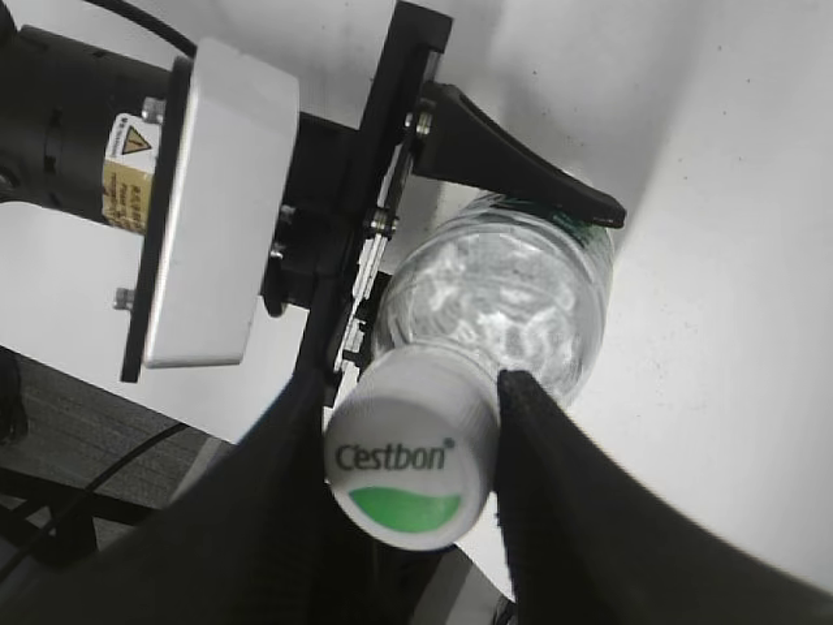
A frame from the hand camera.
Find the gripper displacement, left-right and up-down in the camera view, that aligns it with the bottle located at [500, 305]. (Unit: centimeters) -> 2.2 centimeters right, then 0.4 centimeters up
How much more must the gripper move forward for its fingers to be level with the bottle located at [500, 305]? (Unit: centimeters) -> 4.1 centimeters
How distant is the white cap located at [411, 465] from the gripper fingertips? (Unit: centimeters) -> 1.4 centimeters
